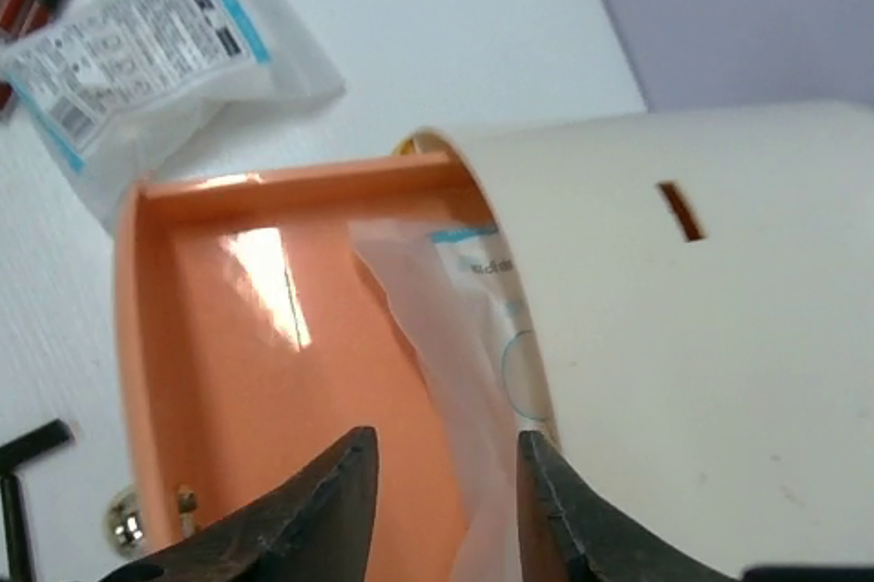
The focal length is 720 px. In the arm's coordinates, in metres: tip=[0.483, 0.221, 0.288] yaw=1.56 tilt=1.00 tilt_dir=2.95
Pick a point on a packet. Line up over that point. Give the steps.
Packet: pixel (134, 72)
Spot straight below the gripper: (333, 433)
Gap right in the picture ≈ -0.107 m
Gap up in the picture ≈ 0.178 m
Picture right, in the arm's axes = (cos(yaw), sin(yaw)) = (cos(1.56), sin(1.56)) = (0.011, 1.000)
Picture up, in the arm's axes = (-sin(yaw), cos(yaw)) = (-1.000, 0.011)
Move = gap right * picture right + gap up * picture up = -0.107 * (0.011, 1.000) + 0.178 * (-1.000, 0.011) = (-0.179, -0.105) m
Target = tip + move = (0.483, 0.221) + (-0.179, -0.105) = (0.304, 0.116) m
Distance to move = sqrt((-0.179)^2 + (-0.105)^2) = 0.208 m
Lined up before moving (within 0.02 m)? 0.208 >= 0.02, so no
